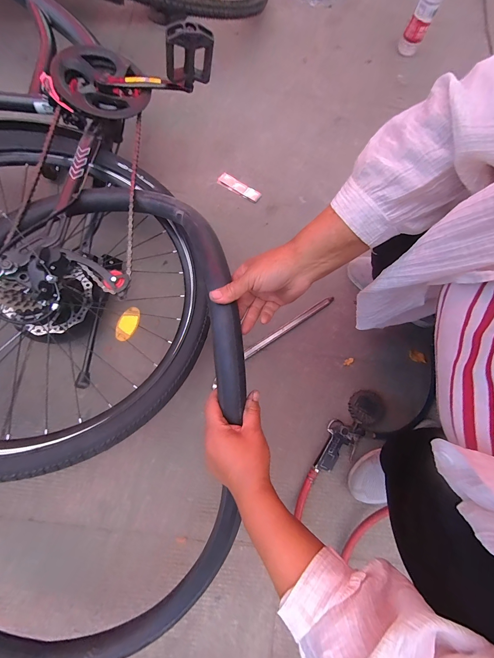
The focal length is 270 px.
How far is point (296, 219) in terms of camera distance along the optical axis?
2.376 ft

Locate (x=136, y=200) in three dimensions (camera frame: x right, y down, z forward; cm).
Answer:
(-20.8, -24.5, 52.3)

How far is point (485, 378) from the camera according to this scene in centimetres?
20.1

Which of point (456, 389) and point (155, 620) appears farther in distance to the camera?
point (155, 620)

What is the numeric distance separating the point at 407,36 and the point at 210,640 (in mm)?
1680

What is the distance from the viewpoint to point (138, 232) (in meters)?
0.68

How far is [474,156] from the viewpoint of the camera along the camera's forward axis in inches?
8.13

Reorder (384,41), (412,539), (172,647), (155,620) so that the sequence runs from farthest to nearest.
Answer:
1. (384,41)
2. (172,647)
3. (155,620)
4. (412,539)

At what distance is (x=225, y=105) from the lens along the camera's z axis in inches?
32.01

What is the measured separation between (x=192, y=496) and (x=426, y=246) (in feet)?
1.99

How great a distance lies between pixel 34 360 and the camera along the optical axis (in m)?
0.65

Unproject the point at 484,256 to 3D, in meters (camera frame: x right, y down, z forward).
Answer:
(0.181, -0.056, 0.197)

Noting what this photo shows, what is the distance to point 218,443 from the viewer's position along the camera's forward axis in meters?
0.32

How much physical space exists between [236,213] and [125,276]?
1.224 ft

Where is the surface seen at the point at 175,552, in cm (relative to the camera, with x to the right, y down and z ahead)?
(-13.9, 44.3, 54.3)

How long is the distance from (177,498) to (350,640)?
431 mm

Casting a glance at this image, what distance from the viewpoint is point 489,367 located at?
0.20 metres

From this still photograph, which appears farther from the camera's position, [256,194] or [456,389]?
[256,194]

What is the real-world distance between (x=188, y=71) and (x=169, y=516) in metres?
0.93

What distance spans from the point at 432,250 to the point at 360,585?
1.015 ft

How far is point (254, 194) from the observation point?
2.410ft

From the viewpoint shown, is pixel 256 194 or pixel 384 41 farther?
pixel 384 41

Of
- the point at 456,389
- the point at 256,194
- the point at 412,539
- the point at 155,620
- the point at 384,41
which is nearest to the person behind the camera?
the point at 456,389
